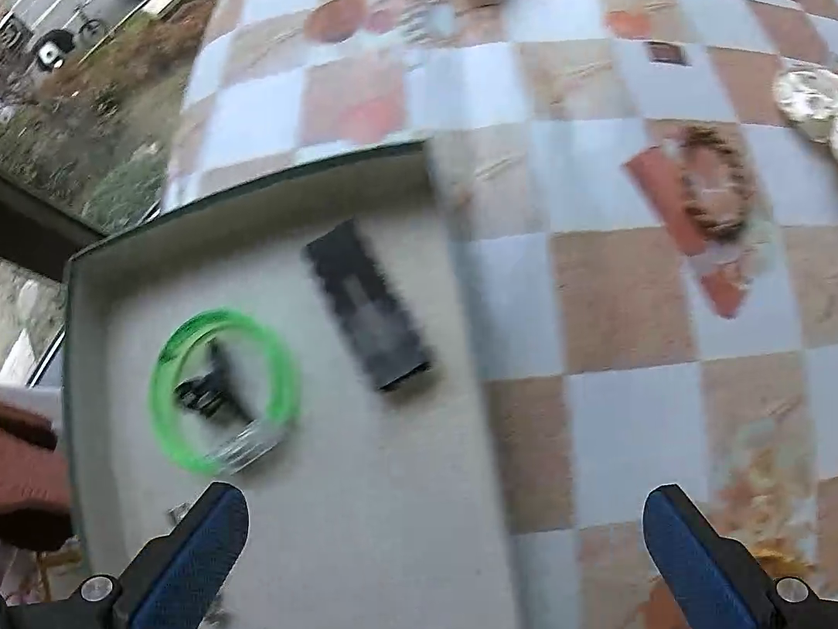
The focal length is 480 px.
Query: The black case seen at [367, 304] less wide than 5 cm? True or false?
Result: True.
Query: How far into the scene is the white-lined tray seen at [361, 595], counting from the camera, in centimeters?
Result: 18.9 cm.
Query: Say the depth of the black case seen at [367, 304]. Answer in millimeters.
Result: 206 mm.
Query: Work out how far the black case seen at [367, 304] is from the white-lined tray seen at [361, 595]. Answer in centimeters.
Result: 12.9 cm.
